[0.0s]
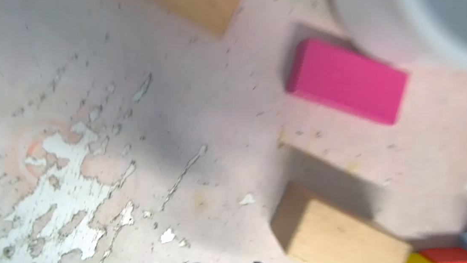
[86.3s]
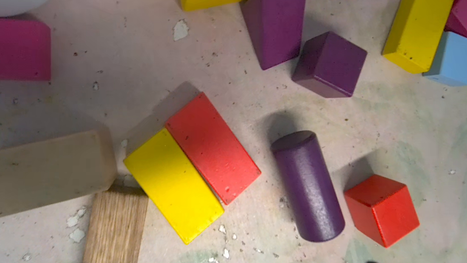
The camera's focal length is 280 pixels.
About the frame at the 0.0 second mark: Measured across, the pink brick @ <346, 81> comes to 2.9 centimetres.
